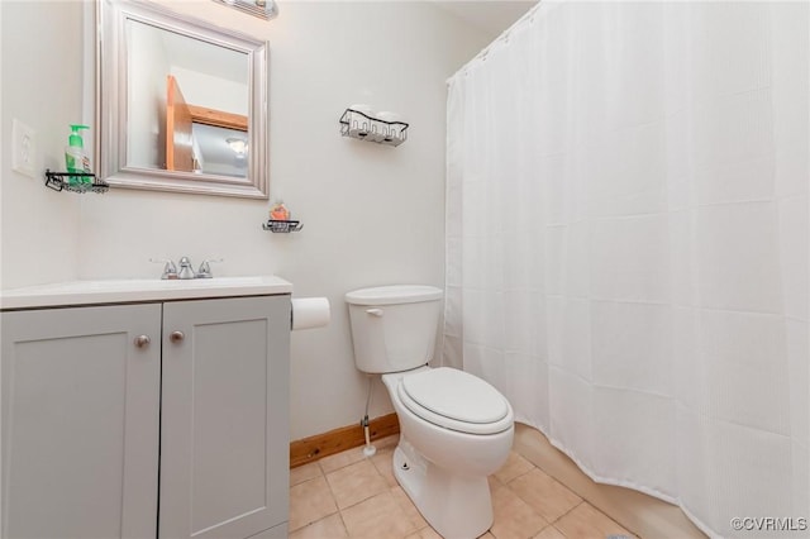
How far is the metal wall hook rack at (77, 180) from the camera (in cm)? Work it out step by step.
Edges: (44, 181), (109, 186)
Physical size ≈ 19.0 cm
Size in the image = sqrt((109 - 44)^2 + (186 - 181)^2) = 65 px
Focal length ≈ 310 px
Distance = focal length * physical size / size in the image = 310 * 19.0 / 65 = 90.6 cm
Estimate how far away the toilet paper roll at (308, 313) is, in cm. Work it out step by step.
Edges: (291, 313), (331, 313)
Physical size ≈ 13.3 cm
Size in the image = 331 - 291 = 40 px
Distance = focal length * physical size / size in the image = 310 * 13.3 / 40 = 103.1 cm
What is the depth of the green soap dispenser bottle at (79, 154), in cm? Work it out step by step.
Edges: (76, 124), (79, 184)
Physical size ≈ 17.5 cm
Size in the image = sqrt((79 - 76)^2 + (184 - 124)^2) = 60 px
Distance = focal length * physical size / size in the image = 310 * 17.5 / 60 = 90.4 cm
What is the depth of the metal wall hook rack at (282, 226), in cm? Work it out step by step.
Edges: (262, 226), (303, 226)
Physical size ≈ 16.7 cm
Size in the image = 303 - 262 = 41 px
Distance = focal length * physical size / size in the image = 310 * 16.7 / 41 = 126.3 cm
